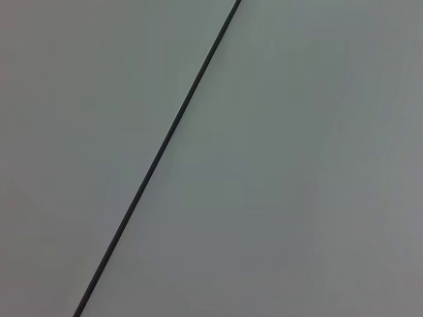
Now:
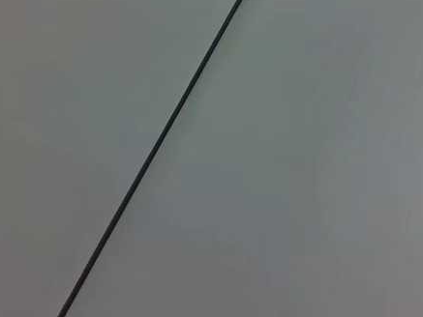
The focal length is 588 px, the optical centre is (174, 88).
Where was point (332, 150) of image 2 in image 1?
[318, 188]
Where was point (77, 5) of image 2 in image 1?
[54, 53]
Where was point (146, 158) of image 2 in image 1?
[130, 205]
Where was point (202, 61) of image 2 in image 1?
[184, 102]
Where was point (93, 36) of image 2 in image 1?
[71, 83]
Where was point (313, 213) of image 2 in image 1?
[302, 254]
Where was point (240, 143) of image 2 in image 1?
[225, 185]
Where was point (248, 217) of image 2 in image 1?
[236, 262]
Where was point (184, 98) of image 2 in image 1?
[166, 141]
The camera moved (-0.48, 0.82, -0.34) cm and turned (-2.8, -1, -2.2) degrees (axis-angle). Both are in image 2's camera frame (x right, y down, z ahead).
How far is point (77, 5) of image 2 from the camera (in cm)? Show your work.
In image 1: (54, 53)
Lens distortion: small
With the camera's turn undone = (54, 53) rotated by (2.8, 1, 2.2) degrees = (66, 20)
Parallax in y = 20 - 5 = 15 px
Pixels from centre = 20 - 88 = -68 px
Depth = (focal length * move down - pixels from centre * move ahead) / parallax = (588 * 0.82 - (-68) * (-0.34)) / 15 = (482.16 - 23.12) / 15 = 459.04 / 15 = 30.6 cm
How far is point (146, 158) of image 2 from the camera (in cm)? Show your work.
In image 1: (130, 205)
Lens distortion: small
With the camera's turn undone = (130, 205) rotated by (2.8, 1, 2.2) degrees = (137, 174)
Parallax in y = 174 - 158 = 16 px
Pixels from centre = 174 - 88 = 86 px
Depth = (focal length * move down - pixels from centre * move ahead) / parallax = (588 * 0.82 - 86 * (-0.34)) / 16 = (482.16 - (-29.24)) / 16 = 511.4 / 16 = 32.0 cm
